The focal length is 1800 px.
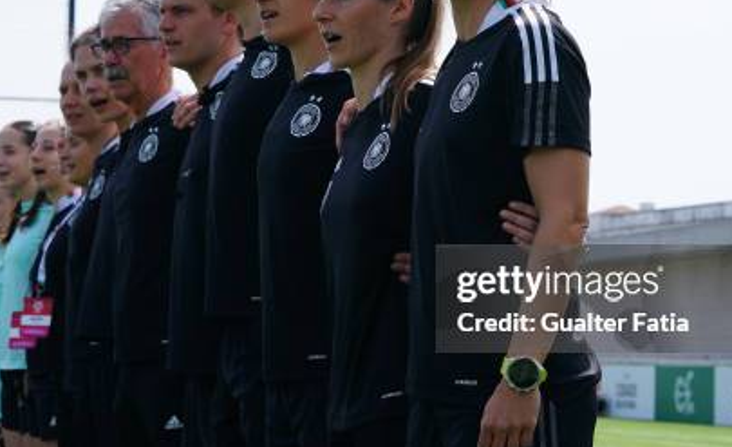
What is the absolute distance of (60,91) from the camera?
282 inches

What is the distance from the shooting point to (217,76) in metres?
5.54

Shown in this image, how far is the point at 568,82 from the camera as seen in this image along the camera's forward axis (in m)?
3.40

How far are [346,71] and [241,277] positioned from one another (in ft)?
2.09

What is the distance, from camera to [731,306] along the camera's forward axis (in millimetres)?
35759

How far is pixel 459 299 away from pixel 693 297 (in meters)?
34.6

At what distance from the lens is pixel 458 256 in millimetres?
3511

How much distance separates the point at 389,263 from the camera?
3963 millimetres

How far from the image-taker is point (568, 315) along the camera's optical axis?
345cm

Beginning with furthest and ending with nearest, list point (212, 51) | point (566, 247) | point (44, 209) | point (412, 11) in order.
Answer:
point (44, 209) > point (212, 51) > point (412, 11) > point (566, 247)

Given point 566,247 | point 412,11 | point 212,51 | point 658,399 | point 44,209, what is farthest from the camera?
point 658,399

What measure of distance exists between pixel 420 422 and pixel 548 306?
0.39m

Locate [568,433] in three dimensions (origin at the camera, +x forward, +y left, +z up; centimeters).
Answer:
(339, -38, -39)

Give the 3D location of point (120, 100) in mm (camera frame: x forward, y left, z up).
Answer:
(6218, 851, 425)

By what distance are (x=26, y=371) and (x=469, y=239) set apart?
411 centimetres

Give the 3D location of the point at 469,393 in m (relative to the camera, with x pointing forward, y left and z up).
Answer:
(3.44, -0.20, -0.32)

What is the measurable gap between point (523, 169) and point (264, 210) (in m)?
1.20

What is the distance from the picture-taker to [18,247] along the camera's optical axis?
25.1 ft

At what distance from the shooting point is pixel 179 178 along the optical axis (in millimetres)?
5470

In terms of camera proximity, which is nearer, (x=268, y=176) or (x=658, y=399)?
(x=268, y=176)

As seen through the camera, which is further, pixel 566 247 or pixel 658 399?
pixel 658 399

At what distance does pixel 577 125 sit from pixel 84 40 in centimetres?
354

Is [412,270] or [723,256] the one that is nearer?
[412,270]
